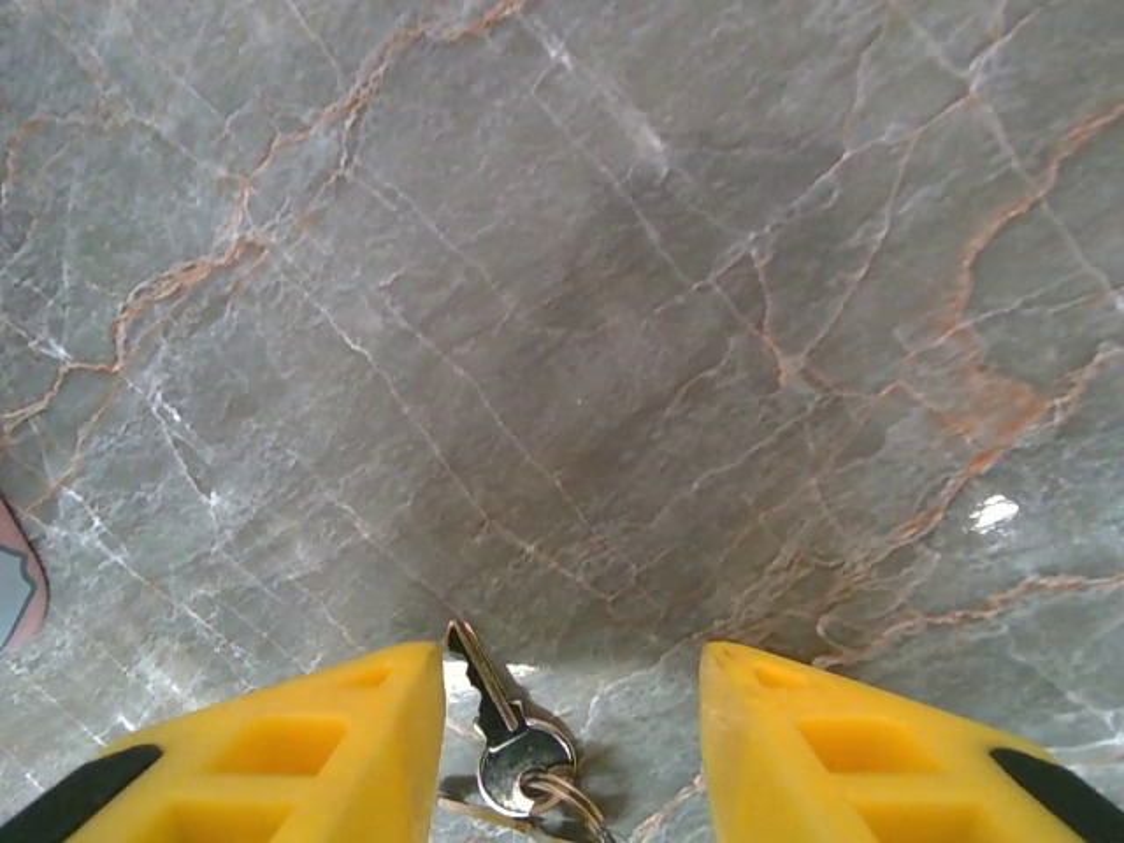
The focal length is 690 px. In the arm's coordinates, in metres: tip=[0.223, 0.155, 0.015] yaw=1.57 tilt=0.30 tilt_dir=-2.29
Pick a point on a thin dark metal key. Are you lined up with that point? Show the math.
Thin dark metal key: pixel (489, 687)
Spot straight below the gripper: (576, 661)
Gap right in the picture ≈ -0.013 m
Gap up in the picture ≈ -0.005 m
Picture right, in the arm's axes = (cos(yaw), sin(yaw)) = (cos(1.57), sin(1.57)) = (0.001, 1.000)
Picture up, in the arm's axes = (-sin(yaw), cos(yaw)) = (-1.000, 0.001)
Move = gap right * picture right + gap up * picture up = -0.013 * (0.001, 1.000) + (-0.005) * (-1.000, 0.001) = (0.005, -0.013) m
Goal = tip + move = (0.223, 0.155) + (0.005, -0.013) = (0.228, 0.142) m
Length of the move = sqrt(0.005^2 + (-0.013)^2) = 0.014 m
Lined up (within 0.02 m)? 0.014 < 0.02, so yes
